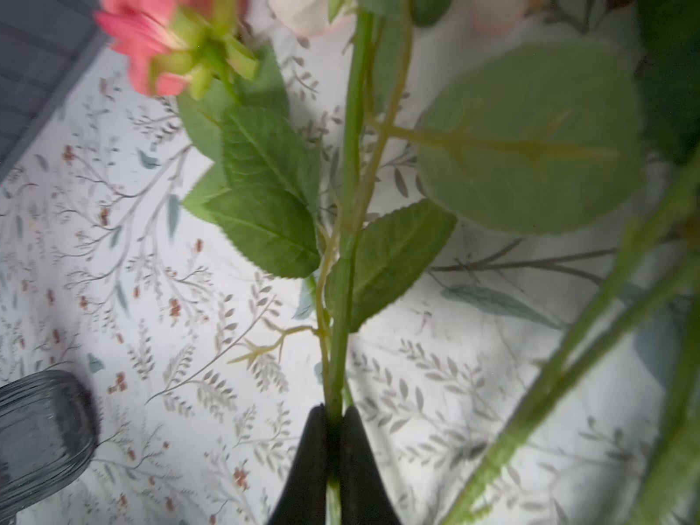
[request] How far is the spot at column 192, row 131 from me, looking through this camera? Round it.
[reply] 17 centimeters
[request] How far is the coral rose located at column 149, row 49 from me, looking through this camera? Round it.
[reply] 13 centimeters
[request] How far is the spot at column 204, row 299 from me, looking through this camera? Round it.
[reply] 19 centimeters
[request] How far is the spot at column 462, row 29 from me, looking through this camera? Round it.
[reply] 11 centimeters
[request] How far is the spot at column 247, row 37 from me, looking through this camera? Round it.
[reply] 15 centimeters
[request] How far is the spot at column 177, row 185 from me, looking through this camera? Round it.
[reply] 19 centimeters
